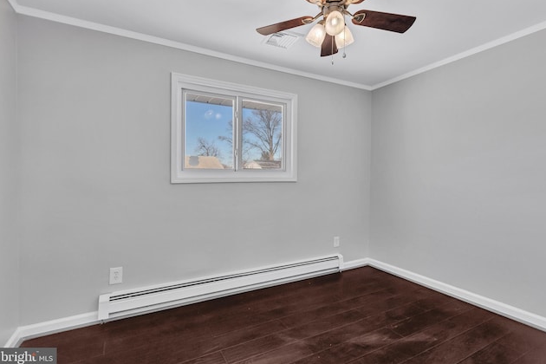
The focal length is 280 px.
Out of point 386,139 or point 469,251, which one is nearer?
point 469,251

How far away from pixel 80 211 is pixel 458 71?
3.65m

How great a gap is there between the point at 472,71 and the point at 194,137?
2.74m

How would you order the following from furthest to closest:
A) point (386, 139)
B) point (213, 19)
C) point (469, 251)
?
point (386, 139) > point (469, 251) > point (213, 19)

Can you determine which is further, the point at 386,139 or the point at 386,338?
the point at 386,139

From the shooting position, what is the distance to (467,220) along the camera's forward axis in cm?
267

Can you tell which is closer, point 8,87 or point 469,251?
point 8,87

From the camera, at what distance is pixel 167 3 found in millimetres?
1958

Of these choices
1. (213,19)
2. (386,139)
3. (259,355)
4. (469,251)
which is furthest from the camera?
(386,139)

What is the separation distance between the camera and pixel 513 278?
2.35 m

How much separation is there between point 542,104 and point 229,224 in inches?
112

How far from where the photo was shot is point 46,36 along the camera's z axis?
2.08 meters

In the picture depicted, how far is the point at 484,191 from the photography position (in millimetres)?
2534

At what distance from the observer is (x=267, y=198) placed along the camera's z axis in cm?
304

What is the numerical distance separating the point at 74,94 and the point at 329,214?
2.81 meters

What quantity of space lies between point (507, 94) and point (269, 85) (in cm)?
217

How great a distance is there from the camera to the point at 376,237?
3648mm

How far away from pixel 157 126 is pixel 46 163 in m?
0.86

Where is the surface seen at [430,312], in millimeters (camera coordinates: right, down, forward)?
(1381, 1145, 2425)

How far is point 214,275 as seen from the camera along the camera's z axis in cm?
274

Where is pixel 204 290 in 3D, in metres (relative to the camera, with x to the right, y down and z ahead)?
(-0.64, 1.02, 2.60)

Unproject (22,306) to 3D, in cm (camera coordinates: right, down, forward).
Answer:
(-184, 91, 204)

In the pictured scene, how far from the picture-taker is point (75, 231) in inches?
86.3
